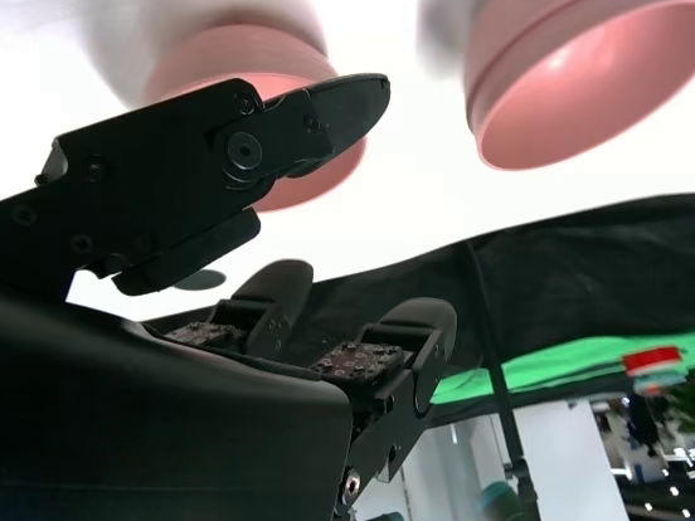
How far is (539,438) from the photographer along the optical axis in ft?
6.31

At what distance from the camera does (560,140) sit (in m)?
0.33

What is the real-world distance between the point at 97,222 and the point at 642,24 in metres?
0.31

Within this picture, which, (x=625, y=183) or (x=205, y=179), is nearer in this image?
(x=205, y=179)

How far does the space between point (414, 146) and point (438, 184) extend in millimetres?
66

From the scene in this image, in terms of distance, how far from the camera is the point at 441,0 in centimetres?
25.9

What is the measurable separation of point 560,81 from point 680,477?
4854mm

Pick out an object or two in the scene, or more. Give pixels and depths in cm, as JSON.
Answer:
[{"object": "bowl", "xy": [231, 59], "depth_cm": 23.6}]

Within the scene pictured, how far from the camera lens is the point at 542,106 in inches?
12.86

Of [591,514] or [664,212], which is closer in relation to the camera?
[664,212]

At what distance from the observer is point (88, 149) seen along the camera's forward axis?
0.07 metres

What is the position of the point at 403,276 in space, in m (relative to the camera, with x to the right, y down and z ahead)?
(0.105, 0.030, 0.923)

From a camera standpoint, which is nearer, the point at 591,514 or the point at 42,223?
the point at 42,223

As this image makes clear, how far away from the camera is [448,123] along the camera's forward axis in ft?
1.16

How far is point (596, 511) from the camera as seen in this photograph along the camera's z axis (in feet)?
6.09

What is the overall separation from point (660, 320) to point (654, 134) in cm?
54.4

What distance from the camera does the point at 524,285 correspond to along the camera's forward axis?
2.859ft

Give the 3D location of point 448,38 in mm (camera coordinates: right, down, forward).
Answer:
(58, -126, 282)
